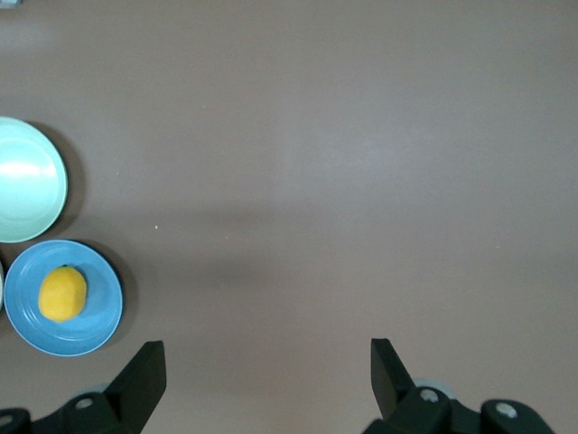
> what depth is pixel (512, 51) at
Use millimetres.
About 524 millimetres.
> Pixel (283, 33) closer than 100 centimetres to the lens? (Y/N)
Y.
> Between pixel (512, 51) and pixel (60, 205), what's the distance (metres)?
About 0.748 metres.
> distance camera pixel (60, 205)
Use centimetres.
About 56.1 centimetres.
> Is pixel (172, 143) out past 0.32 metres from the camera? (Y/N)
Y.
